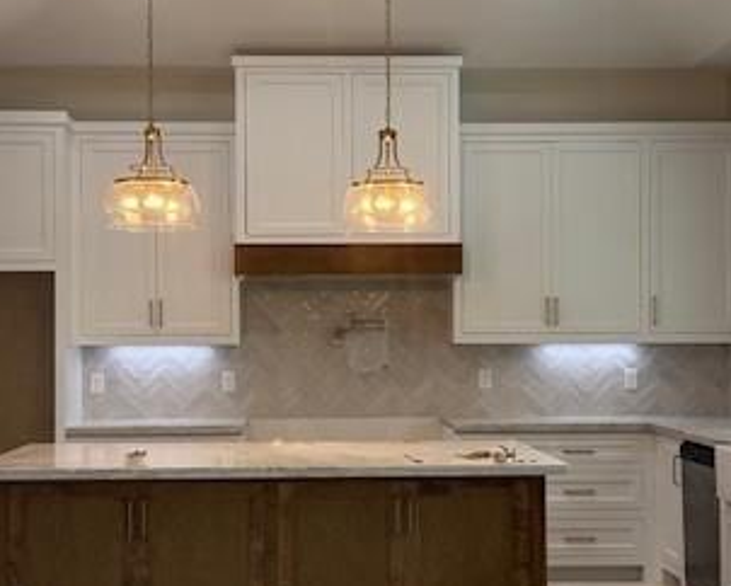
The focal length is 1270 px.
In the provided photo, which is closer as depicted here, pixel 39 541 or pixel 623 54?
pixel 39 541

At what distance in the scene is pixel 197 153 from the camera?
7.03 metres

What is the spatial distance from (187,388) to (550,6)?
9.60 feet

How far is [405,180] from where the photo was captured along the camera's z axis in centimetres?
477

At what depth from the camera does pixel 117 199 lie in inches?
186

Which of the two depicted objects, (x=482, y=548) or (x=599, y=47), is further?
(x=599, y=47)

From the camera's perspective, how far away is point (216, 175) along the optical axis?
705cm

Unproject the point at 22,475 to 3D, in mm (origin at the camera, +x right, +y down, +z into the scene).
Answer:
(-1246, 665, 4586)

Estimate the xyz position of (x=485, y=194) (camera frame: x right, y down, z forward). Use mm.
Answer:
(665, -543, 7120)

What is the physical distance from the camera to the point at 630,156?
23.6ft

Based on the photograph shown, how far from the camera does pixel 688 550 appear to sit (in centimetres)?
634

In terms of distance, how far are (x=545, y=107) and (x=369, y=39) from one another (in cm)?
114

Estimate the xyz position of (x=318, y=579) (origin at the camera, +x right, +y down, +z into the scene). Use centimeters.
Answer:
(-18, 110, 483)

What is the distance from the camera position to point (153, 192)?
15.4 feet

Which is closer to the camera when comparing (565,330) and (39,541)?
(39,541)

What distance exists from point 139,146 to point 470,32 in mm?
1933

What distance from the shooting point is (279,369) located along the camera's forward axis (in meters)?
7.33

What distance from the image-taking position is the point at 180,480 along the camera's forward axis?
188 inches

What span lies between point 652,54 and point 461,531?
355 centimetres

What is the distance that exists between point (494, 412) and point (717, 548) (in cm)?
177

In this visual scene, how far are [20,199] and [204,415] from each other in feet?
5.19
